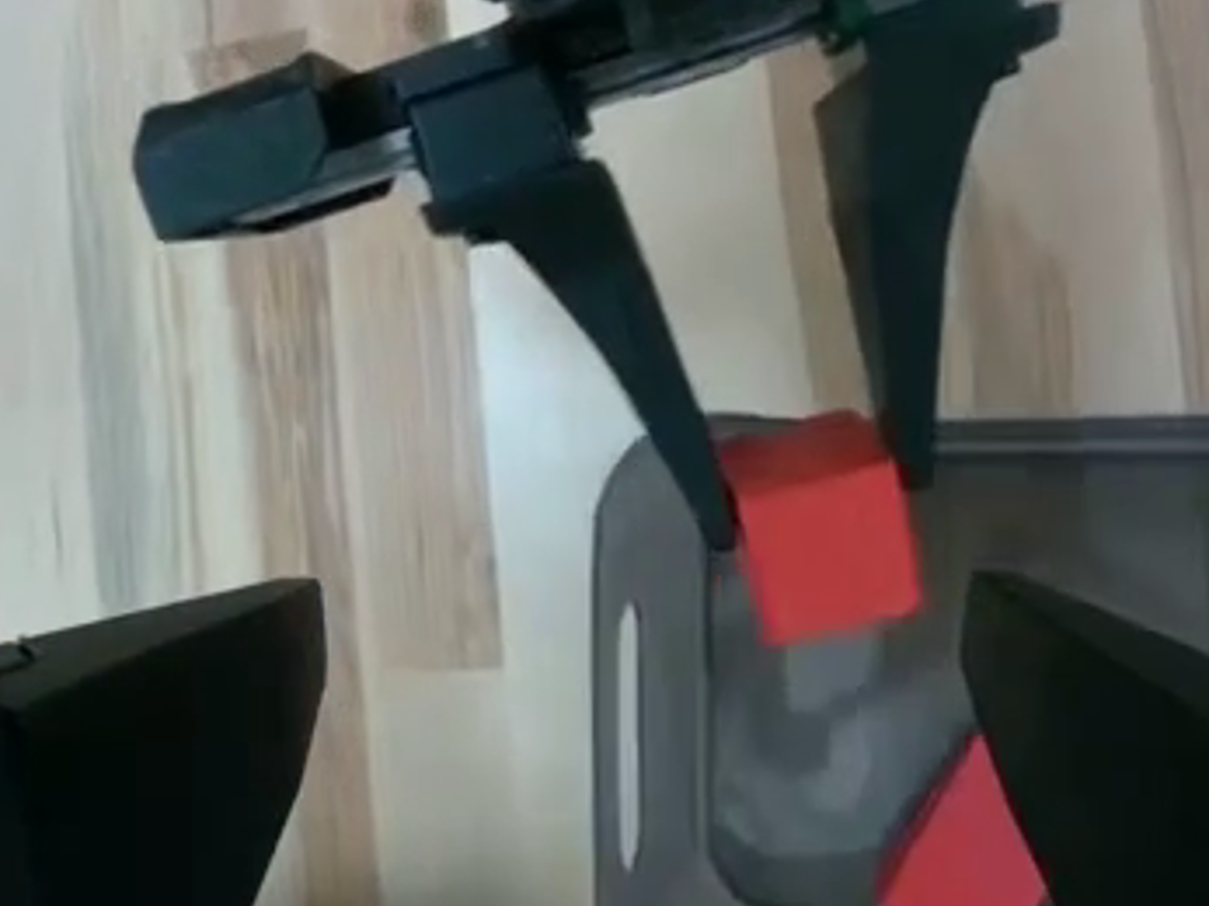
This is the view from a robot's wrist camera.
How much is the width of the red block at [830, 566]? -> Roughly 2.9 cm
